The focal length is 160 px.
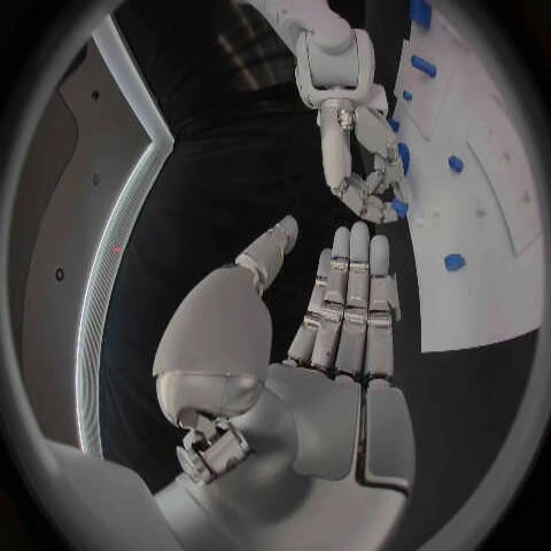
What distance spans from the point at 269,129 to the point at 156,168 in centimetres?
103.9

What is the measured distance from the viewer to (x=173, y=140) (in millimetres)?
1088

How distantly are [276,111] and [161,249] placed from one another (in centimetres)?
124.7

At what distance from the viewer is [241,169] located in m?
0.917

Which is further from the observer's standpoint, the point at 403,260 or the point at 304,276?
the point at 304,276

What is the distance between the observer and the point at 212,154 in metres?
1.024

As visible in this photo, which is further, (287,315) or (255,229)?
(255,229)

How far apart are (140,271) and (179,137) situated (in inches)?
45.24

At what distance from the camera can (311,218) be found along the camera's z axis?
2.434 feet

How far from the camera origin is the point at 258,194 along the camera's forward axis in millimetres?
830

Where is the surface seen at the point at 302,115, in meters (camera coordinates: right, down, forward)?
(0.196, -1.056, 1.024)

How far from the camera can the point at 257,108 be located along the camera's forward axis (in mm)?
1071

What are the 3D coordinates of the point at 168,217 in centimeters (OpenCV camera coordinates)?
(-76.9, -32.0, 89.6)

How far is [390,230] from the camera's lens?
0.310 meters

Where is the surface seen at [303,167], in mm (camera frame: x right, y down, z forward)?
(149, -520, 847)

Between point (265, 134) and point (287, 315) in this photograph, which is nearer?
point (287, 315)

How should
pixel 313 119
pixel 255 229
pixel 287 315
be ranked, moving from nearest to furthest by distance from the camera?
pixel 287 315, pixel 255 229, pixel 313 119

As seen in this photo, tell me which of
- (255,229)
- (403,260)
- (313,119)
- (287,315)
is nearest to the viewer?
(403,260)

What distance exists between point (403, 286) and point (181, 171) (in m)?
1.477

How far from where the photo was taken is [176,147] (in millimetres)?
1186

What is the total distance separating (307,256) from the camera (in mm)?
692

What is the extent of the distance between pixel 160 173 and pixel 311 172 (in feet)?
4.380

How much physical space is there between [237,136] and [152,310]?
118.7 cm
